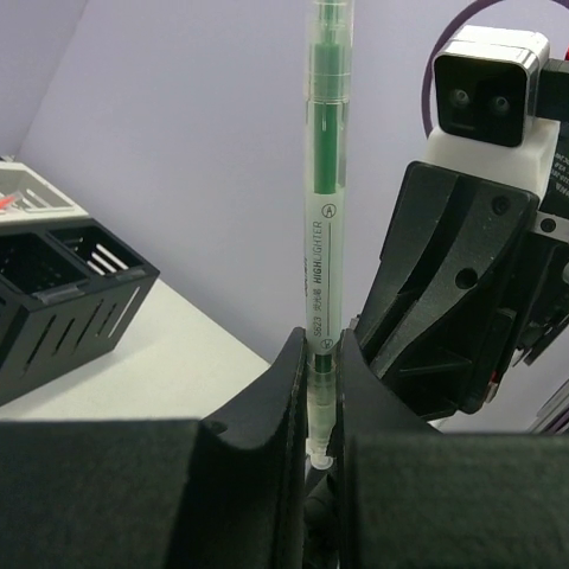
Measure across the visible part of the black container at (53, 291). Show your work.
Physical span ≈ 16.0 cm
Edge pixels: (51, 222), (63, 373)
Span in pixels = √((63 - 51)² + (373 - 222)²) = 151 px
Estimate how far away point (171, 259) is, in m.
0.837
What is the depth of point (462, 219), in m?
0.193
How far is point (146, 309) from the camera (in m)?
0.700
